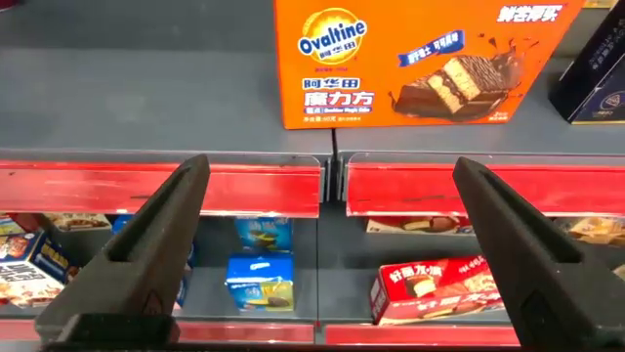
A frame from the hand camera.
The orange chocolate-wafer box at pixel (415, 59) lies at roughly 20.0 cm from the camera.
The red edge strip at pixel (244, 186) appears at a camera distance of 22.6 cm.
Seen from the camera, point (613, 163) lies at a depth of 22.2 cm.
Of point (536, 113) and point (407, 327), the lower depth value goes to point (536, 113).
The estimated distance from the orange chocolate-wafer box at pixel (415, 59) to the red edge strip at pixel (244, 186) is 14.1 cm.
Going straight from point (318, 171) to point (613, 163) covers 20.8 cm.
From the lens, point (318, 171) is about 22.2 cm away.
